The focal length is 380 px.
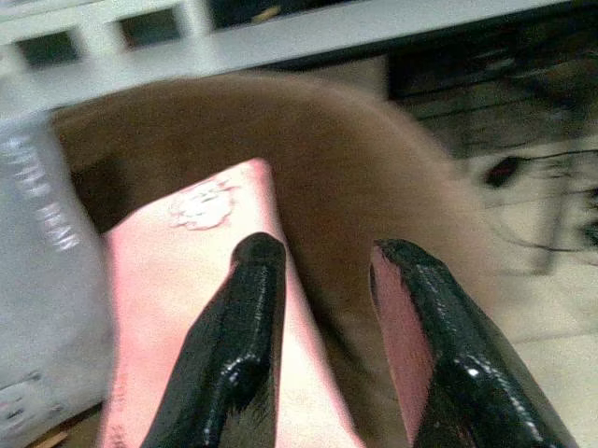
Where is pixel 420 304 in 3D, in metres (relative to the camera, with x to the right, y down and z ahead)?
(0.022, 0.015, 0.068)

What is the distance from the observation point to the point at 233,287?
0.072m

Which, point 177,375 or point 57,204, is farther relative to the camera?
point 57,204

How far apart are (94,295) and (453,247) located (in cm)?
45.9

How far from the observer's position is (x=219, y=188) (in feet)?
1.724

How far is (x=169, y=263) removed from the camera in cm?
48.5

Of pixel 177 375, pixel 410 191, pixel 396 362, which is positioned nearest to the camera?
pixel 177 375

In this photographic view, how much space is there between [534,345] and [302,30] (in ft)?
2.999

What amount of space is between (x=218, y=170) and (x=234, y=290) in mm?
524

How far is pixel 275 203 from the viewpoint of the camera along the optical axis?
1.803 ft

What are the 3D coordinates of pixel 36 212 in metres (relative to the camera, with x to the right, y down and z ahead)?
(-0.327, -0.014, 0.470)

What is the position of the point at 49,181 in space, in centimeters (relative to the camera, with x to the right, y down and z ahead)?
(-32.4, -5.5, 49.0)

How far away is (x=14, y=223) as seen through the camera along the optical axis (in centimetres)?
45.2

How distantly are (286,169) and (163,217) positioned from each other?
7.30 inches

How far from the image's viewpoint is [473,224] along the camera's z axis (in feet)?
1.266

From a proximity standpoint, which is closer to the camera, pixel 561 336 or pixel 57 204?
pixel 57 204

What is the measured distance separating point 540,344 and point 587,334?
0.114 m

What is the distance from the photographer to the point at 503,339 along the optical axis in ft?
0.208

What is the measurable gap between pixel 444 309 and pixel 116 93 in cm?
66.3

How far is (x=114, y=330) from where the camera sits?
0.526 m

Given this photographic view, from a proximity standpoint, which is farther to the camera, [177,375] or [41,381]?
[41,381]

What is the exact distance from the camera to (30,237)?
1.517ft

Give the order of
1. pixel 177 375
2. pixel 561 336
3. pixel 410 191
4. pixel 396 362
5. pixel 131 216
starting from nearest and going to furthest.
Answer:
pixel 177 375 < pixel 396 362 < pixel 410 191 < pixel 131 216 < pixel 561 336
